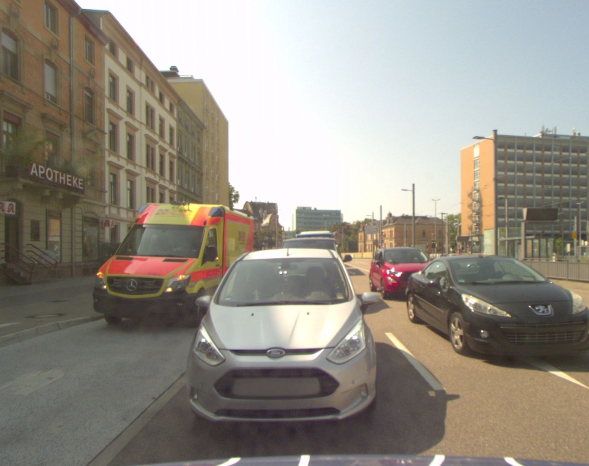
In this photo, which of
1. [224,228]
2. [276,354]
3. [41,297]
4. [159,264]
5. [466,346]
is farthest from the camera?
[41,297]

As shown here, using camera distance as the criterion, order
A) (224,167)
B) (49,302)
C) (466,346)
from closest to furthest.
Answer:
(466,346), (49,302), (224,167)

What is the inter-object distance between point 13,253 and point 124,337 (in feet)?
48.8

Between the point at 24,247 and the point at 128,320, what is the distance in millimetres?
15020

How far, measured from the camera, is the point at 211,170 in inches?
2096

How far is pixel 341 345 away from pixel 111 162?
88.7 feet

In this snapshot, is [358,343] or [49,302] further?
[49,302]

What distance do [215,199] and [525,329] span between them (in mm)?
52422

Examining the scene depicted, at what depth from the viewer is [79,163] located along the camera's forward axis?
2192 cm

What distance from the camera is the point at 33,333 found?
717 cm

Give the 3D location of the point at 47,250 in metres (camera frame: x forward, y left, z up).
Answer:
(20.40, 12.37, -0.93)

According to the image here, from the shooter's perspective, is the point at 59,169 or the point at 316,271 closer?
the point at 316,271

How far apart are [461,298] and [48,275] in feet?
69.7

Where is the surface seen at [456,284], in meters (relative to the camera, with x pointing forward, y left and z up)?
(6.85, -2.87, -0.92)

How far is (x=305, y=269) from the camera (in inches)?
185

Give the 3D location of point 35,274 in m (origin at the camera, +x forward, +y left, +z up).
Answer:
(18.25, 11.64, -1.92)

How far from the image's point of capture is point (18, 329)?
770cm

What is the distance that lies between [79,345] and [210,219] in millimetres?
3725

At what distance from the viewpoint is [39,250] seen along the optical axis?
19.8 metres

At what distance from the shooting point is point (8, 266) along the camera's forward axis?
17398 millimetres

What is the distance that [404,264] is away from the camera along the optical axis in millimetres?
13600

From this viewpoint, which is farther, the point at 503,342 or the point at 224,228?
the point at 224,228

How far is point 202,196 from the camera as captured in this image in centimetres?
4867
